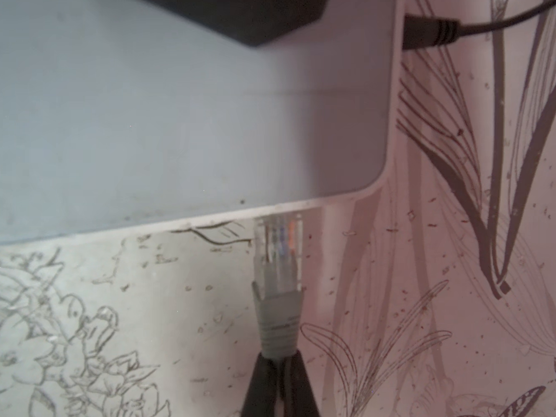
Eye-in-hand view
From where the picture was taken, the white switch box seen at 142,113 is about two inches away.
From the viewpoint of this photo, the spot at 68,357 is three inches away.
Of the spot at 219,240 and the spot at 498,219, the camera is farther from the spot at 498,219.
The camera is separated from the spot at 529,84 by five inches.
